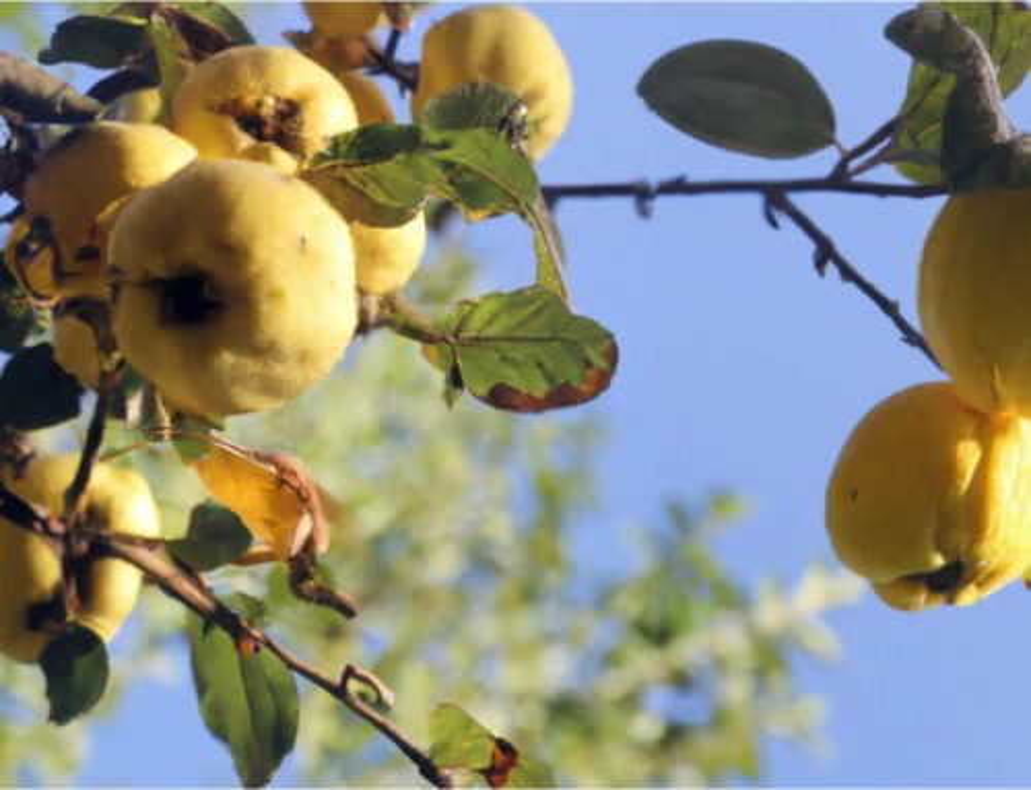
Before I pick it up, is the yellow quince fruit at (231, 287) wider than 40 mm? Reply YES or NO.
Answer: YES
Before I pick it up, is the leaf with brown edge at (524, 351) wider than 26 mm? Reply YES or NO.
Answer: YES
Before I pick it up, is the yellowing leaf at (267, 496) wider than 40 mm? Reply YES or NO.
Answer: NO
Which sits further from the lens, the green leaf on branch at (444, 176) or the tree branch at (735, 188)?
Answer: The tree branch, I'd say.
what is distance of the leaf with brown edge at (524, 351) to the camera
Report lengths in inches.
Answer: Depth: 29.8 in.
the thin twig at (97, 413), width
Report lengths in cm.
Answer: Somewhere near 0.5 cm.
